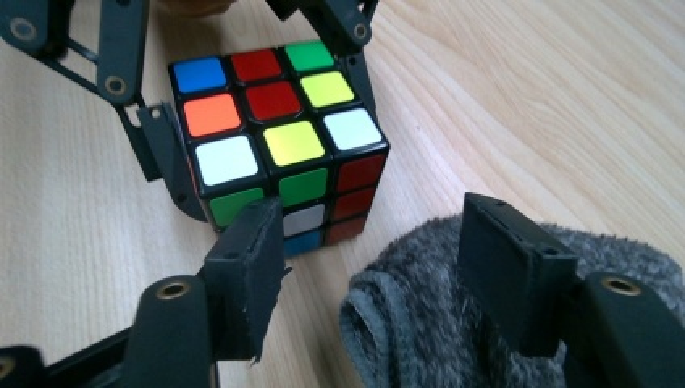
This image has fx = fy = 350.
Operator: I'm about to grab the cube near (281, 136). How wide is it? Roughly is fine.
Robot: Approximately 58 millimetres.
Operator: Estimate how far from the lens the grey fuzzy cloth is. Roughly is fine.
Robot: 103 millimetres.
